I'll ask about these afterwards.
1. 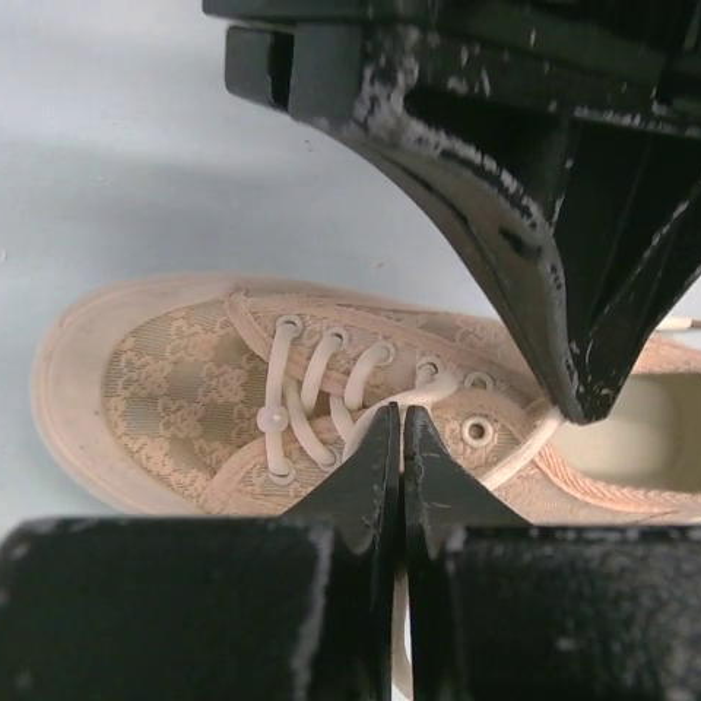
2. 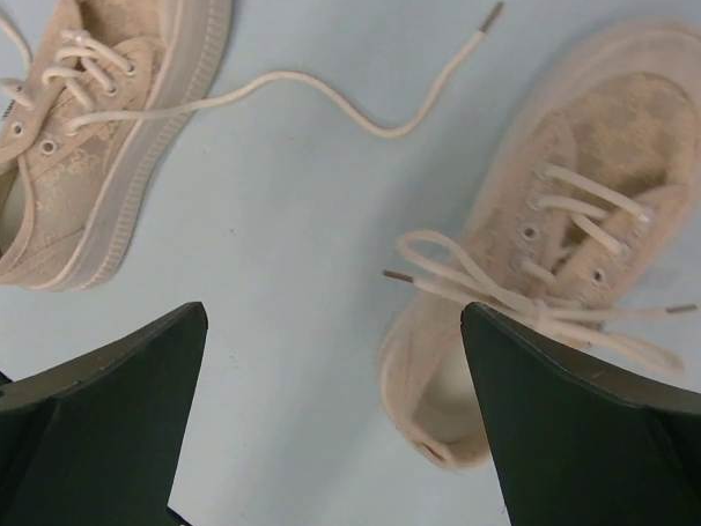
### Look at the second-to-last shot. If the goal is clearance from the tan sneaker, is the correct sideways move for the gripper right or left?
Right.

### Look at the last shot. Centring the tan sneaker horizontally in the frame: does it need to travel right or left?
Right.

